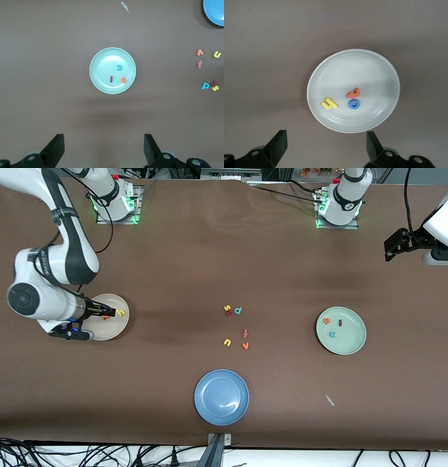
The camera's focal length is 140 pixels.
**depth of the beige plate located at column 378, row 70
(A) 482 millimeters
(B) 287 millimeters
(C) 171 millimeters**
(B) 287 millimeters

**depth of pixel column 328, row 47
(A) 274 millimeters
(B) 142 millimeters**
(A) 274 millimeters

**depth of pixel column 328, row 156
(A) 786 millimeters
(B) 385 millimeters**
(B) 385 millimeters

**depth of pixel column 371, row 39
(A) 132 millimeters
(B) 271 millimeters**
(B) 271 millimeters

